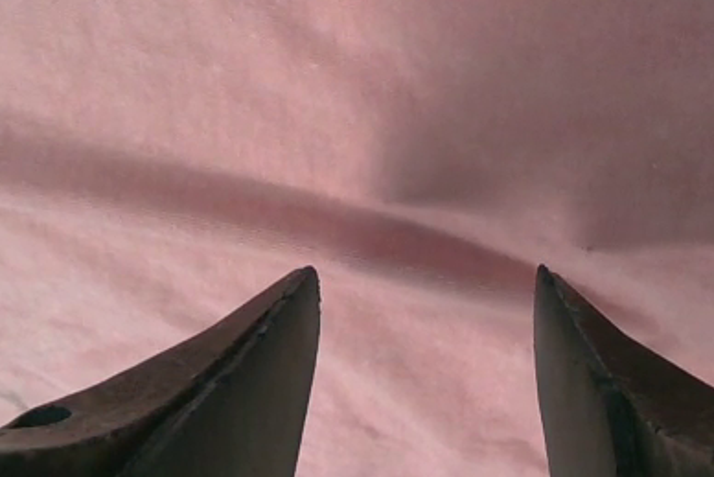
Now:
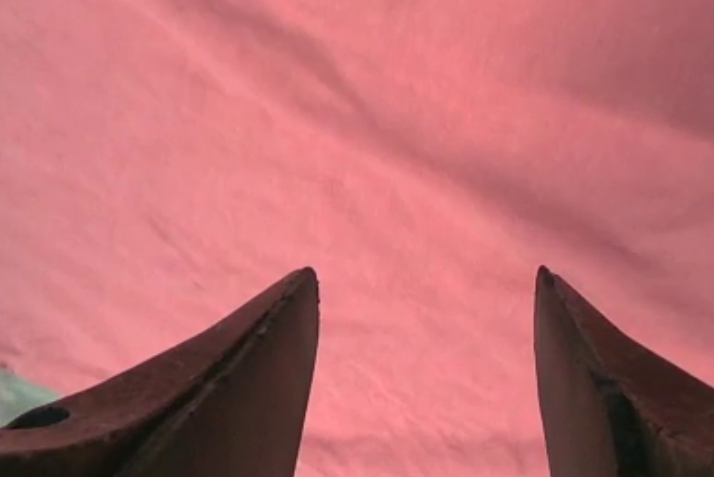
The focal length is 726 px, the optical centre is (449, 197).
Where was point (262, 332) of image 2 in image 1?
on the gripper
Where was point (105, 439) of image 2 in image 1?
on the gripper
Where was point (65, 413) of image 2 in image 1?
on the gripper
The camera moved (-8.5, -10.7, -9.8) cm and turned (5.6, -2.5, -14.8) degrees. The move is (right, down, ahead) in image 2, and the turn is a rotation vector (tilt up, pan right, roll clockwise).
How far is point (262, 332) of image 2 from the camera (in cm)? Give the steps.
Match in image 1: it moves with the camera, so can't triangulate
Depth: about 10.7 cm
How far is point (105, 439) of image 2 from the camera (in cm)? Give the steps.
Match in image 1: it moves with the camera, so can't triangulate
Depth: about 6.4 cm
